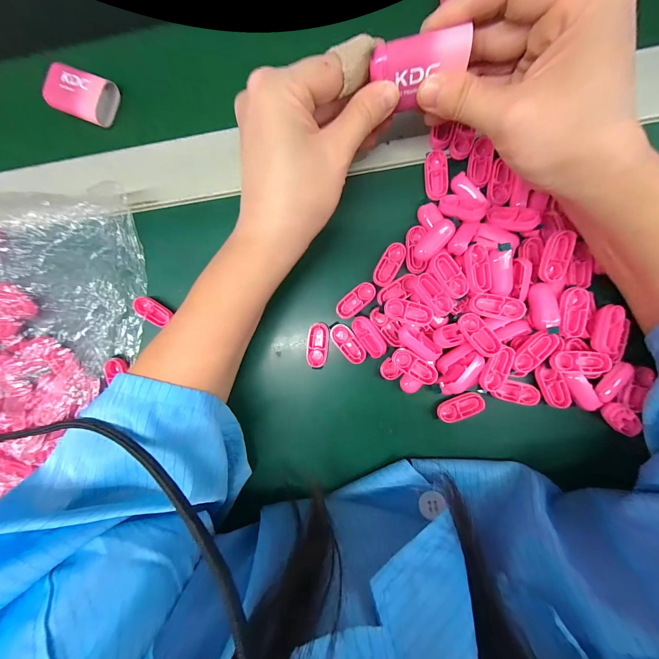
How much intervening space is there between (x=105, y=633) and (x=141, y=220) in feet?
0.822

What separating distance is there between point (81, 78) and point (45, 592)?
0.337 meters

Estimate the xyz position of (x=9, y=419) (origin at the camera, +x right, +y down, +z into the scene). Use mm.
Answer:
(-250, 70, 218)

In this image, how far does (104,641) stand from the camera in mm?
115

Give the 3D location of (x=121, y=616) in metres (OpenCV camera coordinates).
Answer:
(-0.090, 0.124, 0.121)

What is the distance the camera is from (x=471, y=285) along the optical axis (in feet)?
0.638

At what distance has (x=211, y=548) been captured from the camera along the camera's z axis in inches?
4.53

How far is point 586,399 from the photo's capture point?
0.656 feet

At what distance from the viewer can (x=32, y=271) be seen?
192mm

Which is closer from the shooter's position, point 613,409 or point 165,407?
point 165,407

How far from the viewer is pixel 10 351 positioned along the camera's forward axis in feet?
0.694

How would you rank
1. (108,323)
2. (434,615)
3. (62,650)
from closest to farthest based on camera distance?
1. (62,650)
2. (434,615)
3. (108,323)

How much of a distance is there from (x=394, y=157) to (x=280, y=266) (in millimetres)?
135

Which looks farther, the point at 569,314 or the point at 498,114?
the point at 569,314

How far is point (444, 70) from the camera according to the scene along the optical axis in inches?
5.83

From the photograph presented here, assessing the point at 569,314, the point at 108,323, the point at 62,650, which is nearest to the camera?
the point at 62,650

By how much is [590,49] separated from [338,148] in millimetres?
113

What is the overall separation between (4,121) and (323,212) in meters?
0.397

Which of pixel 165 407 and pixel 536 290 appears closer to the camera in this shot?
pixel 165 407

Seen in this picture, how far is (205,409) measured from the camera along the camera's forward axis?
17.3 cm

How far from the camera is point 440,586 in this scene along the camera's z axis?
0.484 feet

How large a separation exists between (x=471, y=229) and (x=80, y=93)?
321 mm

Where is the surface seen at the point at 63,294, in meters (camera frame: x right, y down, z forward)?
(-0.200, -0.026, 0.210)
